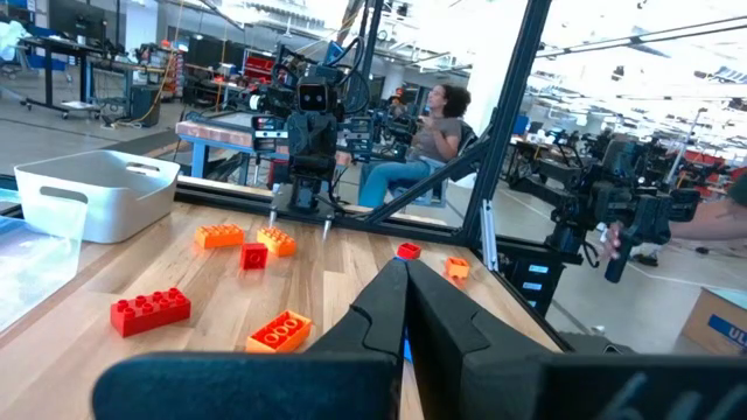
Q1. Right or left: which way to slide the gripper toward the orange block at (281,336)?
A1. left

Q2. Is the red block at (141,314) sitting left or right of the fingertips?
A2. left

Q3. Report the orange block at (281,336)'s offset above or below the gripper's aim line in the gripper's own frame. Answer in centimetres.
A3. 18.6 cm down

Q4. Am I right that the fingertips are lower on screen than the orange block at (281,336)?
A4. no

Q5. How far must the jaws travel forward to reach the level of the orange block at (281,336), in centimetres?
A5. 21.2 cm

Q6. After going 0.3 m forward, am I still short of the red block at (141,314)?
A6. no

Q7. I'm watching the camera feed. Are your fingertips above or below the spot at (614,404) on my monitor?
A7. above

